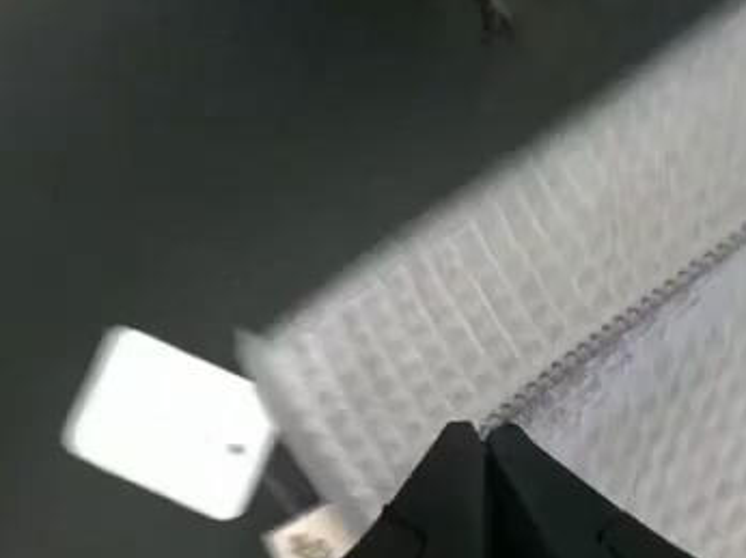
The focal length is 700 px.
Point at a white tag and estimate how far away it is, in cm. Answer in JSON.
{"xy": [169, 425], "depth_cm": 17.8}
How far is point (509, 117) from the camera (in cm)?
17.9
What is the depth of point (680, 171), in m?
0.17
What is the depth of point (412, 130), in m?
0.18
